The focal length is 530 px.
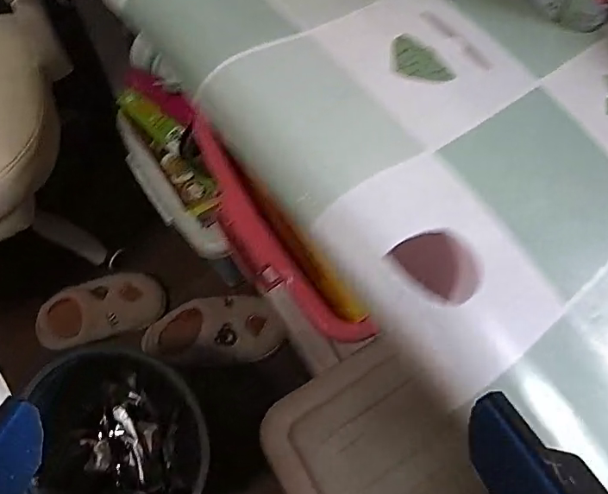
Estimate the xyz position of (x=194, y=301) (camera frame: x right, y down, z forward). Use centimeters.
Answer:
(-18.8, 9.4, 90.4)

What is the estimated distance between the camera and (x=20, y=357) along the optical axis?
90.7 centimetres

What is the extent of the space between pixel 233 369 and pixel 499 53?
748 mm

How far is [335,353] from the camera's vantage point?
621 mm

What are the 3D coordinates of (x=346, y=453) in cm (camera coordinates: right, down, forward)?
(3.4, 15.6, 38.4)

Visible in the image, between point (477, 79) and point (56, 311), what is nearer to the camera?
point (477, 79)

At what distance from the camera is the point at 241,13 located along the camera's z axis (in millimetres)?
299

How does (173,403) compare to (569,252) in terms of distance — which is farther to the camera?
(173,403)

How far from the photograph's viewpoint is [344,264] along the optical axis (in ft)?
0.77

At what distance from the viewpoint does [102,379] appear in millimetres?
702

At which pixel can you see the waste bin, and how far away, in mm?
(116,461), 735 mm

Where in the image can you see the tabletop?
(539, 185)

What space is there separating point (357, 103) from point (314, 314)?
8.01 inches

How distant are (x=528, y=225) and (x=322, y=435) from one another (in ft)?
0.75

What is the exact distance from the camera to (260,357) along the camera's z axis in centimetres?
90.1

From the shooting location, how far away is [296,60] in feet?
0.93

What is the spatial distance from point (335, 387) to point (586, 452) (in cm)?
22.9

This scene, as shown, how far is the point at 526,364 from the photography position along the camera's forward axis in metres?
0.21

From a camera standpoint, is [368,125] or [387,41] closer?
[368,125]
